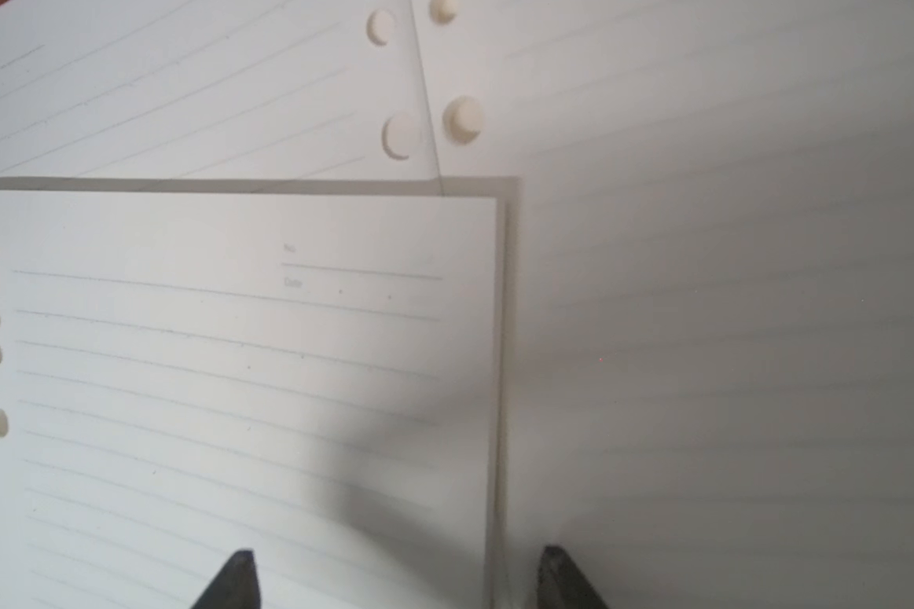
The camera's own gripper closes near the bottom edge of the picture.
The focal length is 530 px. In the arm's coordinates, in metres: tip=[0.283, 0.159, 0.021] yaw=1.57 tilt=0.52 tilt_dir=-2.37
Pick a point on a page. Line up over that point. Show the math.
Page: pixel (240, 364)
Where the gripper would land: (427, 566)
Error right in the picture ≈ -0.044 m
Error up in the picture ≈ 0.033 m
Picture right, in the arm's axes = (cos(yaw), sin(yaw)) = (cos(1.57), sin(1.57)) = (0.001, 1.000)
Picture up, in the arm's axes = (-sin(yaw), cos(yaw)) = (-1.000, 0.001)
Move = error right × picture right + error up × picture up = -0.044 × (0.001, 1.000) + 0.033 × (-1.000, 0.001) = (-0.033, -0.044) m
New position = tip + move = (0.283, 0.159) + (-0.033, -0.044) = (0.250, 0.115) m
Length of the move = √((-0.033)² + (-0.044)²) = 0.055 m
Lined up already (within 0.02 m)? 0.055 ≥ 0.02, so no
